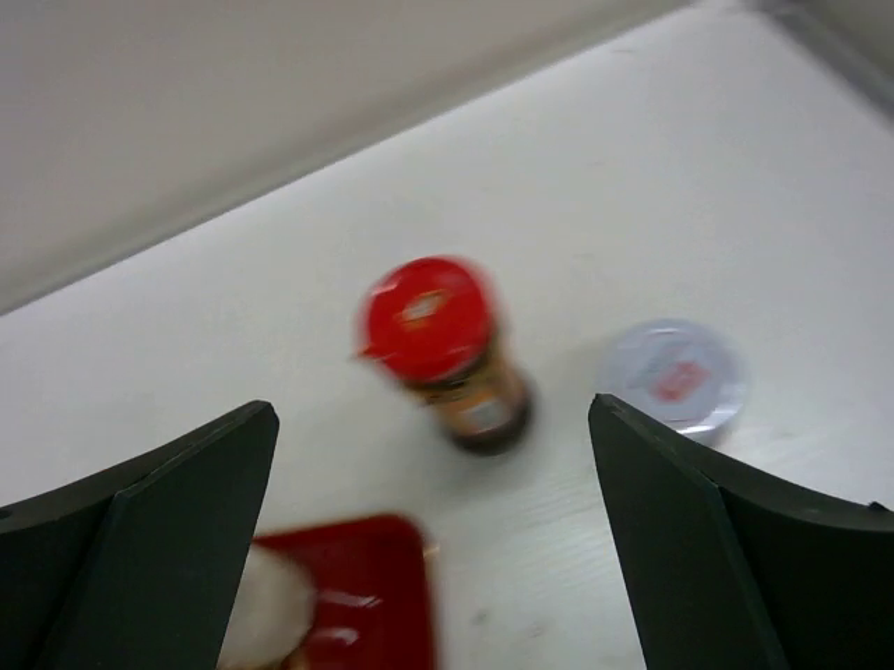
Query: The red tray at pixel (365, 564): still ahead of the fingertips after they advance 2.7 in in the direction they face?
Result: No.
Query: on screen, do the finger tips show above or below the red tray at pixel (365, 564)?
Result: Above.
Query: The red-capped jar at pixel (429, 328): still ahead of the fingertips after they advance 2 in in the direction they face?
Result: Yes.
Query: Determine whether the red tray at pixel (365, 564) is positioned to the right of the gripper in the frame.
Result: No.
